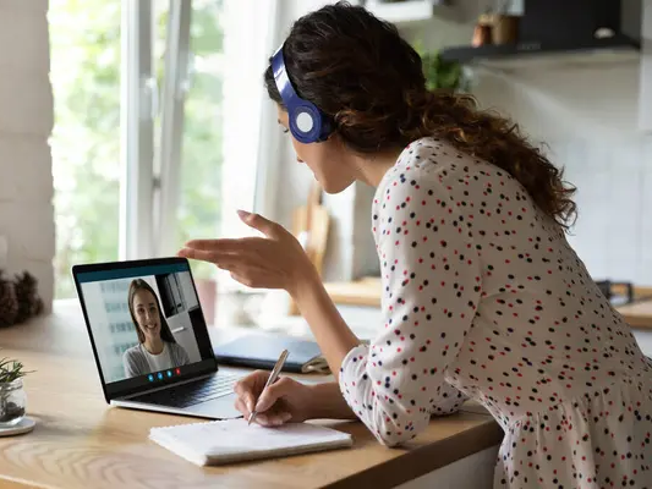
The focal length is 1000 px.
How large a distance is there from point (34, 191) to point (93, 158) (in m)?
0.51

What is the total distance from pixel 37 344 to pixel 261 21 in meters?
2.10

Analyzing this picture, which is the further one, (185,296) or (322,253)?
(322,253)

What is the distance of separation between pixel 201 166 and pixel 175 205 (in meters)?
0.26

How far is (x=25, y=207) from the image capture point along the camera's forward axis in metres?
2.59

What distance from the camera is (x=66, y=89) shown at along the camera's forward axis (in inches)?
118

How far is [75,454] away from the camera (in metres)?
1.25

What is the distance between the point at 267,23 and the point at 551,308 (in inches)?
110

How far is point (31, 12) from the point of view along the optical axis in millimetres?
2570

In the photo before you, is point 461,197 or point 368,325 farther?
point 368,325

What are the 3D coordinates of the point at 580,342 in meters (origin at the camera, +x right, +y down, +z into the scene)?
(0.34, 0.13, 1.33)

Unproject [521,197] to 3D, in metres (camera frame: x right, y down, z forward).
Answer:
(0.27, -0.06, 1.37)

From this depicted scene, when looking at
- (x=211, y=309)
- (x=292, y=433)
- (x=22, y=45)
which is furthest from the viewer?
(x=211, y=309)

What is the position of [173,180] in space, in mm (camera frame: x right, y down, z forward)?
(-514, -216, 3364)

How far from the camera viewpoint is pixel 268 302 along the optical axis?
396 cm

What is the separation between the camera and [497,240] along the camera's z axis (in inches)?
51.3

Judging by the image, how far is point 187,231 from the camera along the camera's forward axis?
351 centimetres

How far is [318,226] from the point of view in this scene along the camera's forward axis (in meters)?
3.95

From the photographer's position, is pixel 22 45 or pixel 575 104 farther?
pixel 575 104

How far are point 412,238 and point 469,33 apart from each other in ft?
9.58

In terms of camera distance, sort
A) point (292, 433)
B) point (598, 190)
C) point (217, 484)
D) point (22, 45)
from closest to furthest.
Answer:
point (217, 484)
point (292, 433)
point (22, 45)
point (598, 190)

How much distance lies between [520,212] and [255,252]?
0.40 metres

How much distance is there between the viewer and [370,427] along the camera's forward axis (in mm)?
1311
